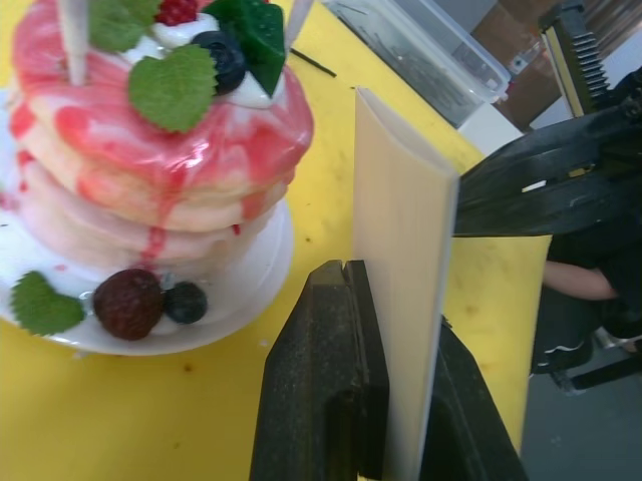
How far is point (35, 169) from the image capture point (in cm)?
9.7

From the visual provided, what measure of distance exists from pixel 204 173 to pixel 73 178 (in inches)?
1.17

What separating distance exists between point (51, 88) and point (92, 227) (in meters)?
0.034

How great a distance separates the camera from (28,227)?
10.7 cm

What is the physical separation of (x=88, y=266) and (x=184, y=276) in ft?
0.083

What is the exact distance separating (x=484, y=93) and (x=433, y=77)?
0.050m

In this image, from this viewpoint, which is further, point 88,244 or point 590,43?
point 590,43

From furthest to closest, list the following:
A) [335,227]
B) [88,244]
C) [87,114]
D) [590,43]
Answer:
[335,227], [590,43], [88,244], [87,114]

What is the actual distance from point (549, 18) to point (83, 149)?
16.1cm

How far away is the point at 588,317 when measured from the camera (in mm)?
901

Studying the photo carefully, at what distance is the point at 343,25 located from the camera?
1.188 ft

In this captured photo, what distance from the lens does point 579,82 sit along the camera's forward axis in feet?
0.477

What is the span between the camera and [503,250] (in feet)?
0.907

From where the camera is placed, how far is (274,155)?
100 mm

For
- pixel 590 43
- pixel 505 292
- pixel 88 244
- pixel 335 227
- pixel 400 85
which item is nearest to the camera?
pixel 88 244

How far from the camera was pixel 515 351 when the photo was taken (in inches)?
8.60

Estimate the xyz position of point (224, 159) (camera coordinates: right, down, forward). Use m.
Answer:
(-0.022, -0.018, 0.089)

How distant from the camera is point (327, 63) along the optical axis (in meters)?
0.304

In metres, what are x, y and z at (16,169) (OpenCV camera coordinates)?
(-0.087, -0.020, 0.112)

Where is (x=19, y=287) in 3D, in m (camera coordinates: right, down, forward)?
(-0.076, 0.012, 0.098)

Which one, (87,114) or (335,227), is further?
(335,227)

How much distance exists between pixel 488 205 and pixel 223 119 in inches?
3.16

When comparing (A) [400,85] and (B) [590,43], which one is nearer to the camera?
(B) [590,43]
